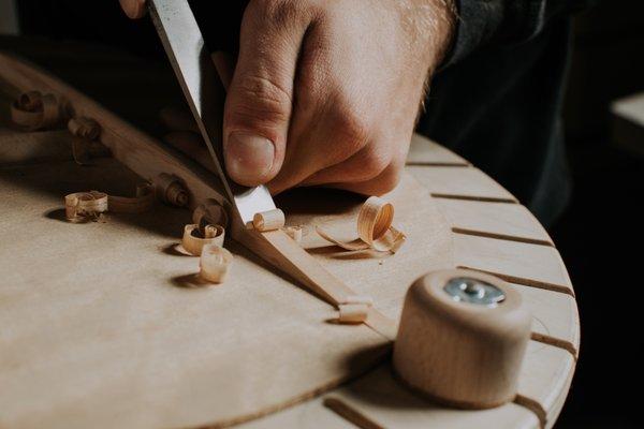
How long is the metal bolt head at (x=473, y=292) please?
2.0 cm.

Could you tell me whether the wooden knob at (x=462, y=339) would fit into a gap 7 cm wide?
Yes.

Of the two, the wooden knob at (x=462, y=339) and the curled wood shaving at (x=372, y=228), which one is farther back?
The curled wood shaving.

